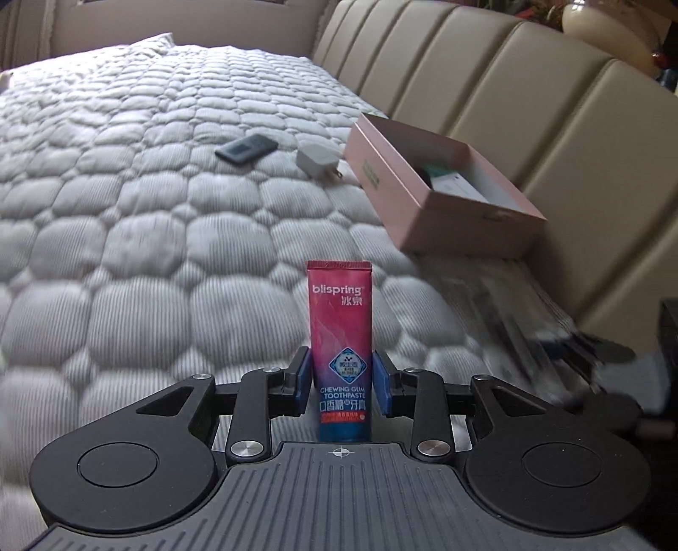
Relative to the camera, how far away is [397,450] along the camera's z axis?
0.06 meters

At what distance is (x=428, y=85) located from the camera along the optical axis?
0.52 m

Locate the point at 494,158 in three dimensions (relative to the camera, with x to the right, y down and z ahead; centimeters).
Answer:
(23.3, -18.3, 41.1)

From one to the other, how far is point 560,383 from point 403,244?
20.3 centimetres

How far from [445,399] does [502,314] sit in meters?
0.24

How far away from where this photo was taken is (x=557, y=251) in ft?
1.08

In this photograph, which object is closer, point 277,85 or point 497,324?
point 497,324

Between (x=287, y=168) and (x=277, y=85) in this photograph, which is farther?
(x=277, y=85)

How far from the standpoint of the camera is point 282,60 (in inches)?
35.21

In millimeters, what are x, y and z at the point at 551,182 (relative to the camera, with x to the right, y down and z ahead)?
(276, -127, 331)

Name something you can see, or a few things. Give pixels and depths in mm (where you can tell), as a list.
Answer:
- white charger plug [318, 160]: 329 mm
- dark remote [246, 148]: 335 mm
- pink open box [441, 186]
- beige padded headboard [530, 97]: 339 mm

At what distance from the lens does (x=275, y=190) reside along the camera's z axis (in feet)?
0.97

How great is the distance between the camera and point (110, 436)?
0.176 feet

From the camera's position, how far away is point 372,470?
56 millimetres

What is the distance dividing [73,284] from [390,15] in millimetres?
902

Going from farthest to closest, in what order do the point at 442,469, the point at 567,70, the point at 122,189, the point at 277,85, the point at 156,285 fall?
the point at 277,85 > the point at 567,70 > the point at 122,189 > the point at 156,285 > the point at 442,469

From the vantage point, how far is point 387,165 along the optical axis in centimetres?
30.5

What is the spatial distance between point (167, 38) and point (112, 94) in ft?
2.23
